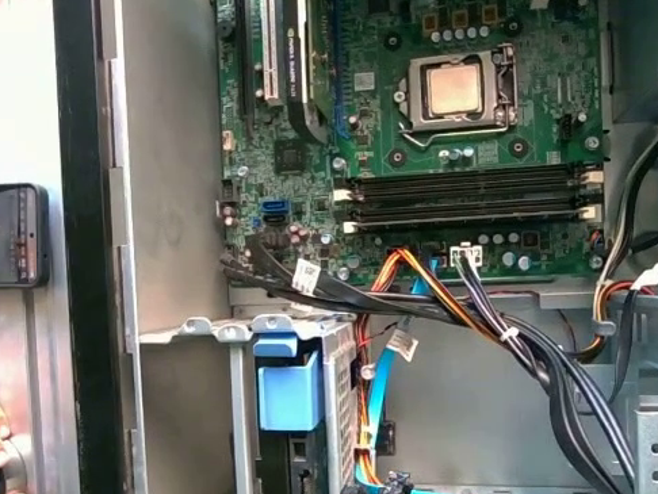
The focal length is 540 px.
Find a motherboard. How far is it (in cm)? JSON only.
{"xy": [413, 108], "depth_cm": 33.8}
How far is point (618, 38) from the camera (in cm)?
32.1
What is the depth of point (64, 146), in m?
0.214
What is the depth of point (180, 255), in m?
0.312
